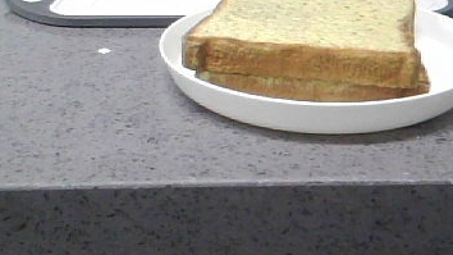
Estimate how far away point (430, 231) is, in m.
0.272
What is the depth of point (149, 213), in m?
0.264
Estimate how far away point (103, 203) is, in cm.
26.1
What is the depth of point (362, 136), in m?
0.292
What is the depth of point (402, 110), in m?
0.284
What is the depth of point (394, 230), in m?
0.271
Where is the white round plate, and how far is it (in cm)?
(449, 50), 38.3 cm
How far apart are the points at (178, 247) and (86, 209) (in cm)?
4.2
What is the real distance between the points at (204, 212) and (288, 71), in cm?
8.1
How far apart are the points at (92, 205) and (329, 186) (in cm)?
9.9
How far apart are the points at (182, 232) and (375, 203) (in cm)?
8.3
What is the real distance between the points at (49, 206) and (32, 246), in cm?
2.2
